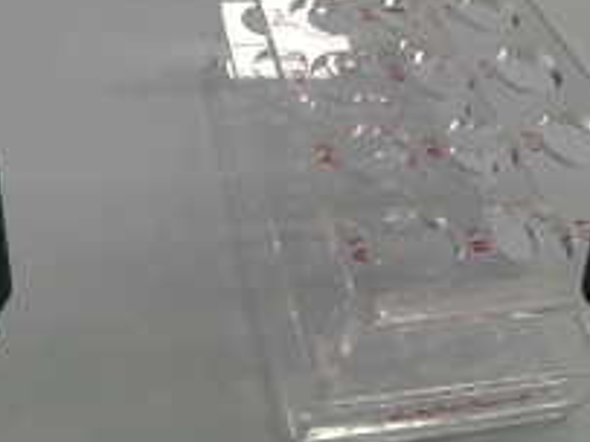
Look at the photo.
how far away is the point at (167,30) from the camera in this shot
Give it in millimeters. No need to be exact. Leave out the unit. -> 256
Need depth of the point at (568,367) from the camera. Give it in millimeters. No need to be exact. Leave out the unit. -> 159
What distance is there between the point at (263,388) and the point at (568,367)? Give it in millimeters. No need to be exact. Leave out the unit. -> 75
